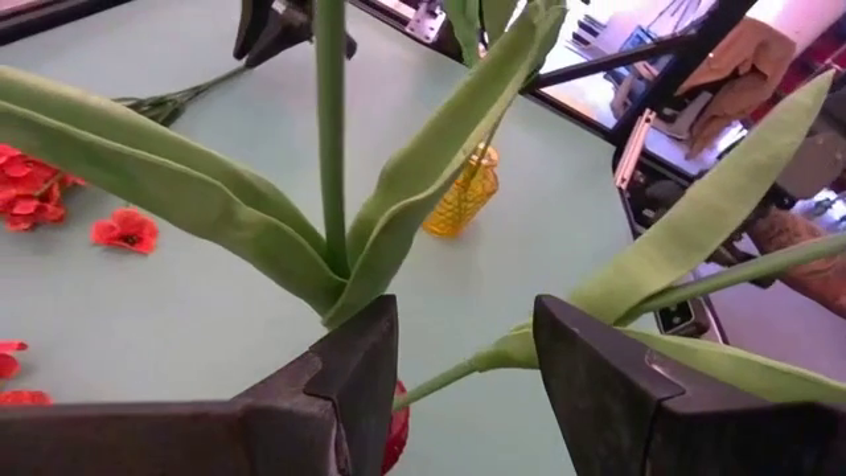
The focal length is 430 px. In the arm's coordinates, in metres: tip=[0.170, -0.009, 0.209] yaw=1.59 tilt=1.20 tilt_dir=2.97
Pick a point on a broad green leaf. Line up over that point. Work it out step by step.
Broad green leaf: at (187, 197)
Going straight down, the gripper lands: below the picture
Offset right in the picture ≈ -0.068 m
Offset up in the picture ≈ -0.002 m
Picture right, in the arm's axes = (cos(yaw), sin(yaw)) = (cos(1.59), sin(1.59)) = (-0.019, 1.000)
Picture up, in the arm's axes = (-sin(yaw), cos(yaw)) = (-1.000, -0.019)
Move = offset right × picture right + offset up × picture up = -0.068 × (-0.019, 1.000) + (-0.002) × (-1.000, -0.019) = (0.003, -0.068) m
Target = tip + move = (0.170, -0.009) + (0.003, -0.068) = (0.173, -0.077) m
Length of the move = √(0.003² + (-0.068)²) = 0.068 m
Lined up to begin with (within 0.02 m)? 0.068 ≥ 0.02, so no
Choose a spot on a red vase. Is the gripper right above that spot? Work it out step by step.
Red vase: at (401, 425)
Going straight down, the gripper lands: below the picture
Offset right in the picture ≈ 0.021 m
Offset up in the picture ≈ 0.012 m
Picture right, in the arm's axes = (cos(yaw), sin(yaw)) = (cos(1.59), sin(1.59)) = (-0.019, 1.000)
Picture up, in the arm's axes = (-sin(yaw), cos(yaw)) = (-1.000, -0.019)
Move = offset right × picture right + offset up × picture up = 0.021 × (-0.019, 1.000) + 0.012 × (-1.000, -0.019) = (-0.012, 0.021) m
Target = tip + move = (0.170, -0.009) + (-0.012, 0.021) = (0.158, 0.012) m
Length of the move = √((-0.012)² + 0.021²) = 0.024 m
Lined up (within 0.02 m)? 0.024 ≥ 0.02, so no
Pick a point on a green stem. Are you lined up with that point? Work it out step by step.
Green stem: at (735, 278)
Going straight down, the gripper lands: below the picture
Offset right in the picture ≈ 0.056 m
Offset up in the picture ≈ 0.005 m
Picture right, in the arm's axes = (cos(yaw), sin(yaw)) = (cos(1.59), sin(1.59)) = (-0.019, 1.000)
Picture up, in the arm's axes = (-sin(yaw), cos(yaw)) = (-1.000, -0.019)
Move = offset right × picture right + offset up × picture up = 0.056 × (-0.019, 1.000) + 0.005 × (-1.000, -0.019) = (-0.006, 0.056) m
Target = tip + move = (0.170, -0.009) + (-0.006, 0.056) = (0.164, 0.047) m
Length of the move = √((-0.006)² + 0.056²) = 0.056 m
Lined up (within 0.02 m)? 0.056 ≥ 0.02, so no
